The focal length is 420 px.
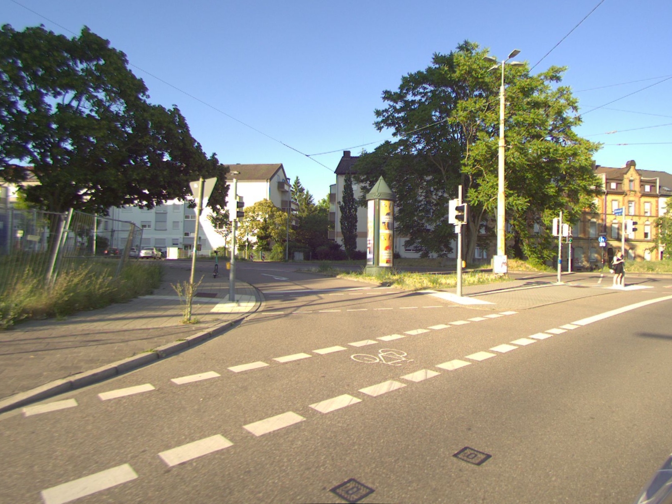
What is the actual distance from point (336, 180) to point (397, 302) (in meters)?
49.2

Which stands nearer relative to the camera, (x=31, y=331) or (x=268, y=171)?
(x=31, y=331)

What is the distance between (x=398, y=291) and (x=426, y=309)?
4.84 meters

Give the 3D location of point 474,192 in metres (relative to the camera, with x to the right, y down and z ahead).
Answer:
(10.97, -4.52, 32.57)

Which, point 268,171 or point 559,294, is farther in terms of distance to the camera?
point 268,171

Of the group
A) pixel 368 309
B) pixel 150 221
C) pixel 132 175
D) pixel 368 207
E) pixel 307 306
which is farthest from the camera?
pixel 150 221

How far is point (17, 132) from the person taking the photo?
1878 centimetres

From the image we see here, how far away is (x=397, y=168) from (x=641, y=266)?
72.4ft

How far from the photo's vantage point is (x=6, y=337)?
20.9ft

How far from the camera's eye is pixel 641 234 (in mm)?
60131

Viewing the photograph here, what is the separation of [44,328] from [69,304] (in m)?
1.63

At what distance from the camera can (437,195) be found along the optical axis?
46.6 metres

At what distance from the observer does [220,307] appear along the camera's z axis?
10.7 m

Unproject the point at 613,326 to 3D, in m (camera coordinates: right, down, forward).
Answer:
(5.46, 1.41, 8.06)

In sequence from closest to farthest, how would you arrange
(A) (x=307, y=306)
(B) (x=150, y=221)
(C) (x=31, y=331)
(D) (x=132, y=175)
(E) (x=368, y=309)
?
(C) (x=31, y=331) → (E) (x=368, y=309) → (A) (x=307, y=306) → (D) (x=132, y=175) → (B) (x=150, y=221)

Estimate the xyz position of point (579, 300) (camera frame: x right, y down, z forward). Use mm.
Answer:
(7154, 1362, 12035)

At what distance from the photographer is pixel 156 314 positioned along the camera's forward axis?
8916 mm

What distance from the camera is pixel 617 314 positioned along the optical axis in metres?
9.59

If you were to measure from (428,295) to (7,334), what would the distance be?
34.5 ft

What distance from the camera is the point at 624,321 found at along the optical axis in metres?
8.59

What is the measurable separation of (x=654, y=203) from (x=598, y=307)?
65021 mm

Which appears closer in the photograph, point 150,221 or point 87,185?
point 87,185

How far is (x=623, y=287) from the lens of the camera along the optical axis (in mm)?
16198
